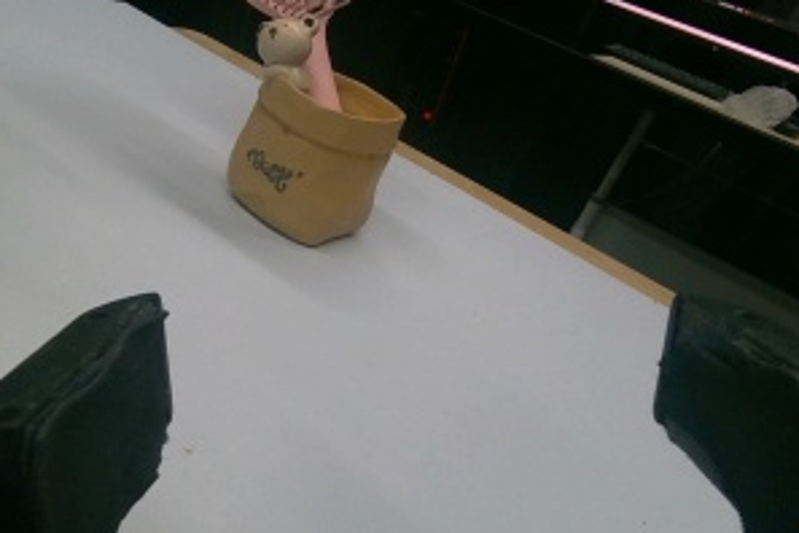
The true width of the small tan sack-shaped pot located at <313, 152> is 7.4 cm.
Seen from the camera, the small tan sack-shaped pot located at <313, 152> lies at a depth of 29.3 cm.
